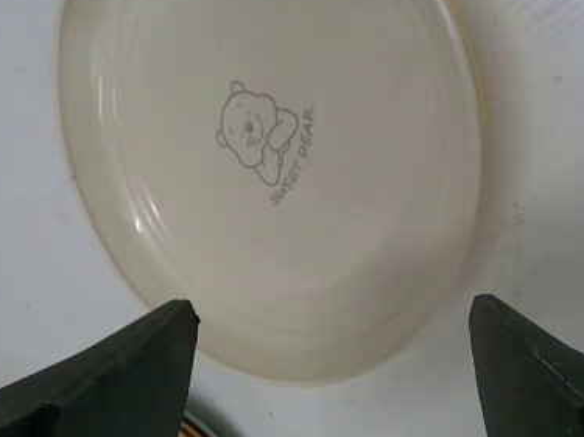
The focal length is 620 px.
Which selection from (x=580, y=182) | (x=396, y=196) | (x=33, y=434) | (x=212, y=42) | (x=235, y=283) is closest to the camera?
(x=33, y=434)

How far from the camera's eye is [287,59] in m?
0.235

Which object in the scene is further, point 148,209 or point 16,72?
point 16,72

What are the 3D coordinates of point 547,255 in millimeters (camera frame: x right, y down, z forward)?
(91, 13, 212)

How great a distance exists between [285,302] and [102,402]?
0.171 m

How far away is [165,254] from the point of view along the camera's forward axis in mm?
292

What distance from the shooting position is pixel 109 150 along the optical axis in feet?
0.956

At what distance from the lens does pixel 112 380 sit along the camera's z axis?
10.2 centimetres

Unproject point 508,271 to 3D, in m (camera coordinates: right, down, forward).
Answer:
(0.080, 0.020, 0.222)

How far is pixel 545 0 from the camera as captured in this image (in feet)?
0.628

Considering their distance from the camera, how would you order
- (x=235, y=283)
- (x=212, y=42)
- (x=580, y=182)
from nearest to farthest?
(x=580, y=182), (x=212, y=42), (x=235, y=283)

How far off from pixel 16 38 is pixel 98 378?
11.34 inches

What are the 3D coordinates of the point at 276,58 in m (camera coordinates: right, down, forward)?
(-0.005, -0.061, 0.238)

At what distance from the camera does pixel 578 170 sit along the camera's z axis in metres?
0.199

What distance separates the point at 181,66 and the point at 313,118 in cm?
6.5

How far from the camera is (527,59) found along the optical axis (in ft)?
0.653

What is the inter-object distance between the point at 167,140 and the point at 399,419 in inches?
6.30

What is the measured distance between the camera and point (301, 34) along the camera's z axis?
0.229 meters

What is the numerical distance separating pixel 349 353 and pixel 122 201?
129 mm

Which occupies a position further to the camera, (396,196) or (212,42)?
(212,42)

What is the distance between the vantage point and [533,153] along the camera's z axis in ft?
0.675

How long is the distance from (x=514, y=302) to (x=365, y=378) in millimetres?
80

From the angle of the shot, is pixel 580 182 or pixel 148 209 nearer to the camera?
pixel 580 182
